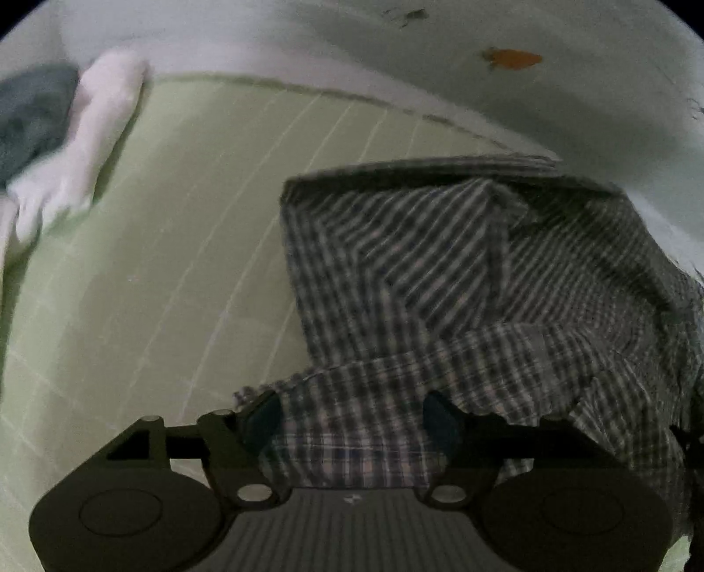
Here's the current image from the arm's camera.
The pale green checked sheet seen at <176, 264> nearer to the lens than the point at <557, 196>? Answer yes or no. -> Yes.
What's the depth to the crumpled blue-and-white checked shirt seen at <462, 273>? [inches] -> Estimated at 7 in.
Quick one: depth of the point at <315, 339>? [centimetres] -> 19 cm, roughly.
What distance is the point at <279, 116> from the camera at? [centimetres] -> Close to 27 cm.
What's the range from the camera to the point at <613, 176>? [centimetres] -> Roughly 36 cm from the viewpoint.
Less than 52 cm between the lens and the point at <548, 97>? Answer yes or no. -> Yes.
